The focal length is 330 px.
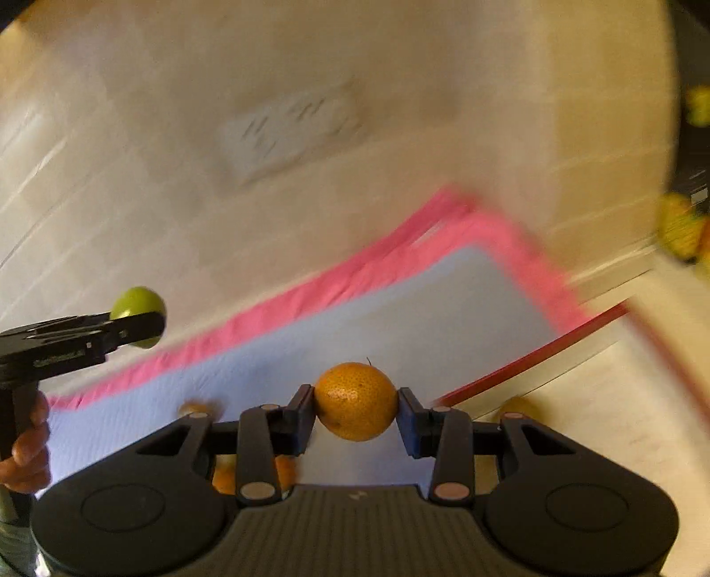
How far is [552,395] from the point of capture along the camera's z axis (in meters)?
0.288

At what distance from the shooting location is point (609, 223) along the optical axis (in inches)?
12.61

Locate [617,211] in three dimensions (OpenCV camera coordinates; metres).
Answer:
(0.327, -0.131, 0.310)

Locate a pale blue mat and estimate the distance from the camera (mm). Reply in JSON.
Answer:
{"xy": [400, 320], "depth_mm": 434}

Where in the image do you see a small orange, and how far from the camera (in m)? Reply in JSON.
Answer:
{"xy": [356, 401], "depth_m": 0.120}

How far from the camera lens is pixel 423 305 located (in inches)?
17.25

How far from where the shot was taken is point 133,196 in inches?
14.61

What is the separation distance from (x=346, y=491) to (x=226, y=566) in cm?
2.7

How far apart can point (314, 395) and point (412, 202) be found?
0.411m

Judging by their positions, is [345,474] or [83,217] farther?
[83,217]

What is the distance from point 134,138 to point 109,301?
284 millimetres

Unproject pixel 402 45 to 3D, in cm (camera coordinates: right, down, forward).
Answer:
(5.7, -34.5, 32.0)

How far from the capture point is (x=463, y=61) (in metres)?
0.311

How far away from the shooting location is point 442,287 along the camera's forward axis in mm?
443

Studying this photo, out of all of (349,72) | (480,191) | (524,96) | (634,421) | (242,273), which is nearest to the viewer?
(634,421)

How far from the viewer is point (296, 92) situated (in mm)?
342

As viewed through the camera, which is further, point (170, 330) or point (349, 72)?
point (170, 330)

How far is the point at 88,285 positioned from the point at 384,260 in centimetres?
50.1

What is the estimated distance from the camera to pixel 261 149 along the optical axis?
379mm
